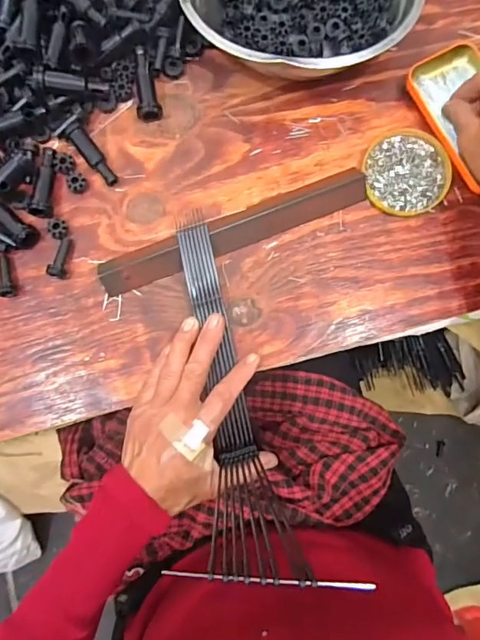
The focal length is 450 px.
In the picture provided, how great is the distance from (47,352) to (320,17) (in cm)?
42.6

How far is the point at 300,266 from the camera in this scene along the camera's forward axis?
43.7 centimetres

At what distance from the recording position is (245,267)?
43.6 cm

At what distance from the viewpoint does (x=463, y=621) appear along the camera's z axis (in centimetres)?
109.0

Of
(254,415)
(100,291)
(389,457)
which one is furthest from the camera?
(254,415)

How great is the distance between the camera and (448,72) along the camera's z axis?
18.24 inches

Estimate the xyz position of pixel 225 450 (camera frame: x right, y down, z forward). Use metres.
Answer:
(-0.014, 0.120, 0.418)

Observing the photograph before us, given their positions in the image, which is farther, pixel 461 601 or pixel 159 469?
pixel 461 601

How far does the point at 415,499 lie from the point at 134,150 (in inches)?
44.21

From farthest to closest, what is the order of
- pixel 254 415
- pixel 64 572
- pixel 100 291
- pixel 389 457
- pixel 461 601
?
pixel 461 601
pixel 254 415
pixel 389 457
pixel 100 291
pixel 64 572

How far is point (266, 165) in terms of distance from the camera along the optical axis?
450mm

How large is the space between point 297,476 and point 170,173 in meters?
0.37

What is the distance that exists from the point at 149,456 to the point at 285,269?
21.2cm

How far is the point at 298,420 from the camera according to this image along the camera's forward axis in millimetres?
549

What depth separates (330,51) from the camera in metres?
0.46

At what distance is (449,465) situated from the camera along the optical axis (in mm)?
1190

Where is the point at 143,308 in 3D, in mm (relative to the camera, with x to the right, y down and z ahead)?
(-91, -11, 430)

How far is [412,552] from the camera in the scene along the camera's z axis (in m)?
0.52

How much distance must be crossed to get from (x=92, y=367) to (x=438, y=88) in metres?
0.44

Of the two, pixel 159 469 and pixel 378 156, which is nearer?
pixel 159 469

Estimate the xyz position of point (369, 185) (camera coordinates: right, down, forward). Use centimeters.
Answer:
(12.6, -13.1, 44.1)

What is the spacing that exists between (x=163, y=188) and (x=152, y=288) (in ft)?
0.33

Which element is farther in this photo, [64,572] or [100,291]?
[100,291]
